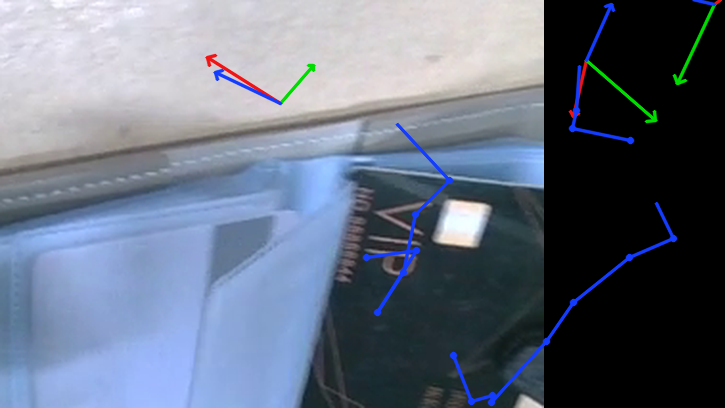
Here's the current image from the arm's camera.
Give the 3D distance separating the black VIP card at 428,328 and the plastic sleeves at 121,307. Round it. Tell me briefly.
About 0.07 m.
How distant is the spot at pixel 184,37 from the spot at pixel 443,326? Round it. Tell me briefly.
About 0.09 m, straight-line.
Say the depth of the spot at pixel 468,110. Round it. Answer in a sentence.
I'd say 0.19 m.
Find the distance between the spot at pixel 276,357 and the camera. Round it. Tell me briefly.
0.20 m.
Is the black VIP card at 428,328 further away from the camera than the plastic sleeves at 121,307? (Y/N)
Y
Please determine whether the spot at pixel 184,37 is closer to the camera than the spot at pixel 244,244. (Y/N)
Y
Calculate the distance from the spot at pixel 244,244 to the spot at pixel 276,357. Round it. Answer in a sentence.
It's about 0.04 m.
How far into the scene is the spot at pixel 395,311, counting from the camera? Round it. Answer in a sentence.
The spot at pixel 395,311 sits about 0.20 m away.
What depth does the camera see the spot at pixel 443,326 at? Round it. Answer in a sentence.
I'd say 0.20 m.
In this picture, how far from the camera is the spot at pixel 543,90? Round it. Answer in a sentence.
The depth is 0.20 m.
